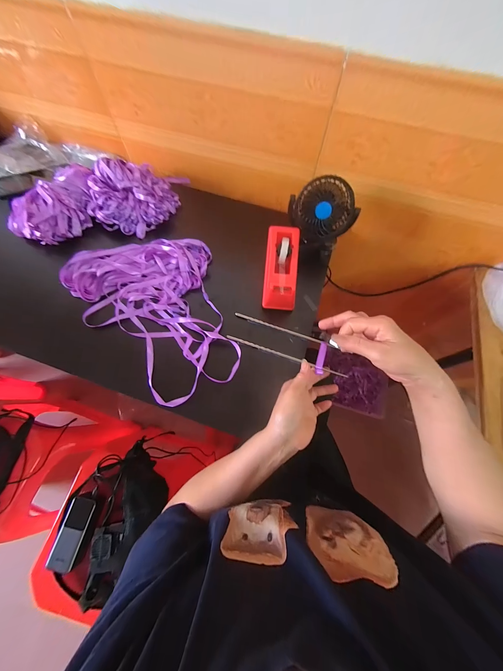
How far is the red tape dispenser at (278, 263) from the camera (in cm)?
44.3
